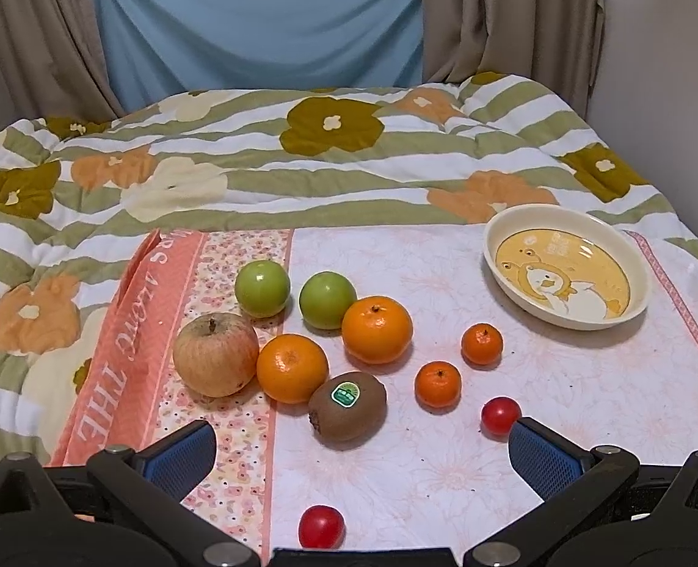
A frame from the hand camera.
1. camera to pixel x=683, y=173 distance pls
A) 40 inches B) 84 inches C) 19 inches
A)
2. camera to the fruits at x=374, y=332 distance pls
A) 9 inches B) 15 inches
B)
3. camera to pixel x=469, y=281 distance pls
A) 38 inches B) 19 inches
B)
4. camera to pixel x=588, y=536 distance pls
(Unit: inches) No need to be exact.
2 inches.
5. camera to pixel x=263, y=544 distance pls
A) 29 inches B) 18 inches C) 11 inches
C)
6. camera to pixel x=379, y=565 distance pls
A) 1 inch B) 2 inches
B)
